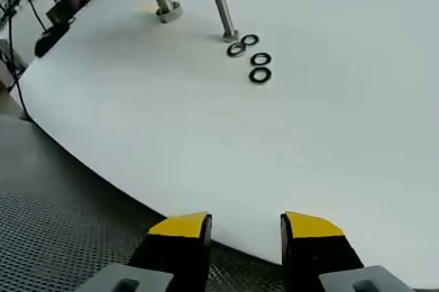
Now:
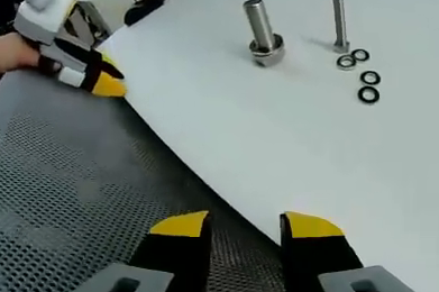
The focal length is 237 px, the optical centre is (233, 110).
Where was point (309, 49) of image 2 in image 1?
[200, 45]
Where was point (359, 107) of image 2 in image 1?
[252, 89]
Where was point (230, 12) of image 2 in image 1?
[129, 25]
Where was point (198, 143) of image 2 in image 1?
[112, 155]
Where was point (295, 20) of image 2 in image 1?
[188, 21]
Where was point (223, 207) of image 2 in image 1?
[146, 208]
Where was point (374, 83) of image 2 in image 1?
[265, 63]
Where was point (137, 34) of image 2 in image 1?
[51, 63]
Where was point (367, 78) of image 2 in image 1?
[257, 59]
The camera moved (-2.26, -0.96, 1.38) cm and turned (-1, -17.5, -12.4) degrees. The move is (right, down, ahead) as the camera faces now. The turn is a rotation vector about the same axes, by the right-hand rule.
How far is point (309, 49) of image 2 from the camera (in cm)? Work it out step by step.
Same point in image 1: (200, 45)
Lens distortion: too large to triangulate
Depth ≈ 23.7 cm
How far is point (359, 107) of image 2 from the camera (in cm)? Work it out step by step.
Same point in image 1: (252, 89)
Lens distortion: too large to triangulate
Depth ≈ 17.3 cm
